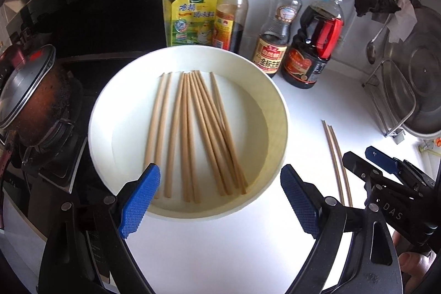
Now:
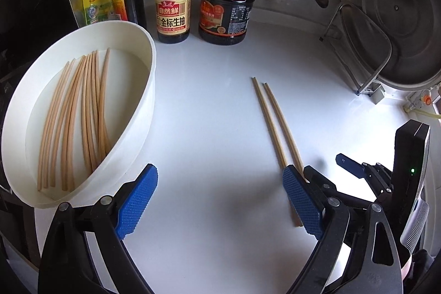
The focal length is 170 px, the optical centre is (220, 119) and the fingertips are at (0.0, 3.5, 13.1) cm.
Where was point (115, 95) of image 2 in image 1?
[233, 120]
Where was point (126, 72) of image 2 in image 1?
[237, 101]
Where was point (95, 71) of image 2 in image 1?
[206, 91]
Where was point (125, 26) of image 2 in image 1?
[241, 61]
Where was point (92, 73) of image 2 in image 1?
[203, 93]
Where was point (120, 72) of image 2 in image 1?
[230, 99]
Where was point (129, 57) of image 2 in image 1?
[235, 87]
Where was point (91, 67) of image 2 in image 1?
[198, 85]
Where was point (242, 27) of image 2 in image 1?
[317, 77]
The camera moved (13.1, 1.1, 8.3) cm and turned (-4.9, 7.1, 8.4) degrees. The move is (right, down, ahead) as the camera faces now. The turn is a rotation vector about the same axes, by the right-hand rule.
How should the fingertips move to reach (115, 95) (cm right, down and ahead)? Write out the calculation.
Match in image 1: (233, 120)
Lens distortion: too large to triangulate
Estimated depth ~ 20.0 cm
Right of the camera ~ -14.4 cm
Down from the camera ~ -3.3 cm
From the fingertips = (right, down, depth) - fingertips = (-14.4, -3.3, 20.0) - (0.0, 3.5, 13.1) = (-14.4, -6.8, 6.9) cm
Is that point where the fingertips would close? no
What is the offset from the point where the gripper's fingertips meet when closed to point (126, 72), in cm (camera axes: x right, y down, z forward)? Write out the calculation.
Match in image 1: (237, 101)
Lens distortion: too large to triangulate
Estimated depth ~ 22.2 cm
Right of the camera ~ -14.2 cm
Down from the camera ~ -7.0 cm
From the fingertips = (right, down, depth) - fingertips = (-14.2, -7.0, 22.2) - (0.0, 3.5, 13.1) = (-14.2, -10.5, 9.1) cm
Is that point where the fingertips would close? no
